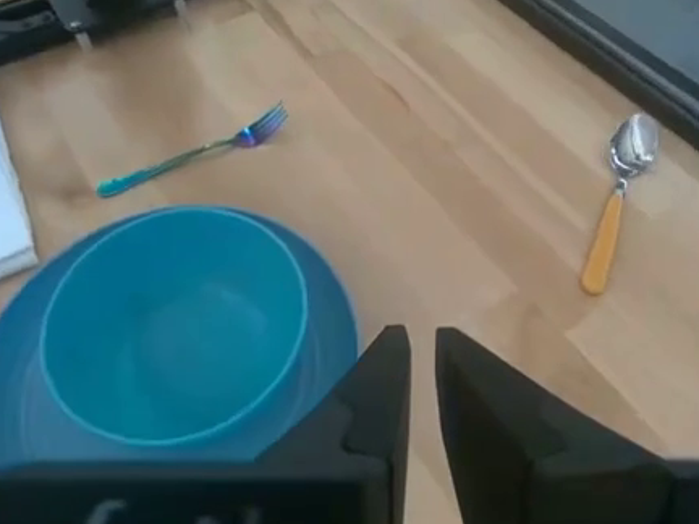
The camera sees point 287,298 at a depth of 34.7 centimeters.
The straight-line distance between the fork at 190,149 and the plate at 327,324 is 22.5 centimeters.
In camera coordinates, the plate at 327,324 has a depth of 37.6 centimeters.
